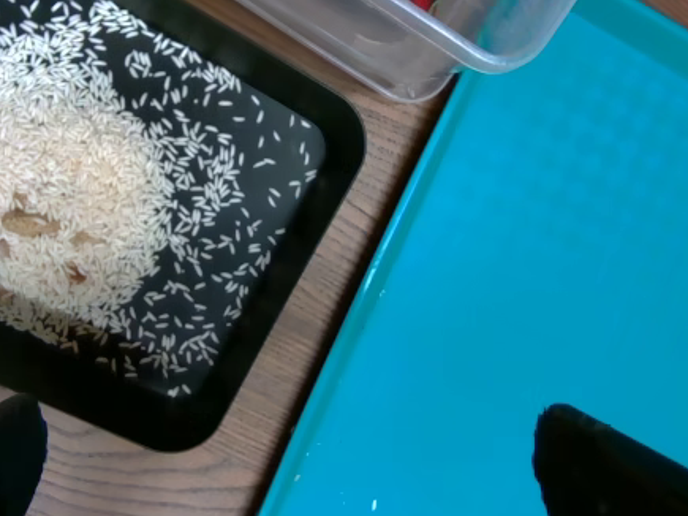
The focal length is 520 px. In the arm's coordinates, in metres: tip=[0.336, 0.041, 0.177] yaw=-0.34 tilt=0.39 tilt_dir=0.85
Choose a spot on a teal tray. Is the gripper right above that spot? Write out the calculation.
Teal tray: at (581, 282)
Spot straight below the gripper: (239, 272)
Gap right in the picture ≈ 0.200 m
Gap up in the picture ≈ -0.008 m
Picture right, in the arm's axes = (cos(yaw), sin(yaw)) = (cos(-0.34), sin(-0.34)) = (0.943, -0.333)
Picture up, in the arm's axes = (-sin(yaw), cos(yaw)) = (0.333, 0.943)
Move = gap right × picture right + gap up × picture up = 0.200 × (0.943, -0.333) + (-0.008) × (0.333, 0.943) = (0.186, -0.074) m
New position = tip + move = (0.336, 0.041) + (0.186, -0.074) = (0.522, -0.033) m
Distance to move = √(0.186² + (-0.074)²) = 0.200 m
Lined up (within 0.02 m)? 0.200 ≥ 0.02, so no
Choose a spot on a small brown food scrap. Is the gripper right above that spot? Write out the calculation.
Small brown food scrap: at (26, 223)
Spot straight below the gripper: (239, 272)
Gap right in the picture ≈ -0.105 m
Gap up in the picture ≈ 0.025 m
Picture right, in the arm's axes = (cos(yaw), sin(yaw)) = (cos(-0.34), sin(-0.34)) = (0.943, -0.333)
Picture up, in the arm's axes = (-sin(yaw), cos(yaw)) = (0.333, 0.943)
Move = gap right × picture right + gap up × picture up = -0.105 × (0.943, -0.333) + 0.025 × (0.333, 0.943) = (-0.091, 0.059) m
New position = tip + move = (0.336, 0.041) + (-0.091, 0.059) = (0.245, 0.100) m
Distance to move = √((-0.091)² + 0.059²) = 0.108 m
Lined up (within 0.02 m)? 0.108 ≥ 0.02, so no
